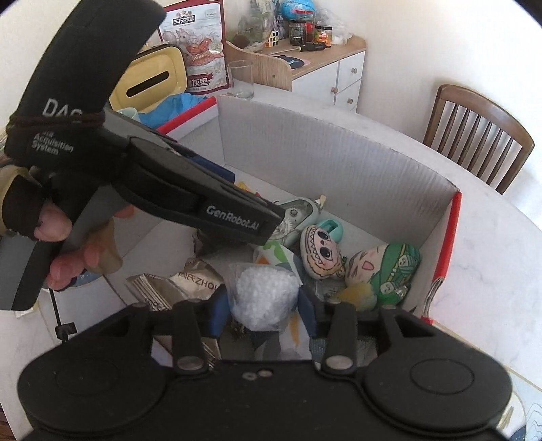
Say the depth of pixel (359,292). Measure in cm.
approx. 18.3 cm
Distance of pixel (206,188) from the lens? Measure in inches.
approx. 3.8 in
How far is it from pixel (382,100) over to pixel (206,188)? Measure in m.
approx. 1.115 m
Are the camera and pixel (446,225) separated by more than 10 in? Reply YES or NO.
NO
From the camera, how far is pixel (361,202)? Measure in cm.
approx. 24.6 cm
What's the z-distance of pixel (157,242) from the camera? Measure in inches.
approx. 10.8 in
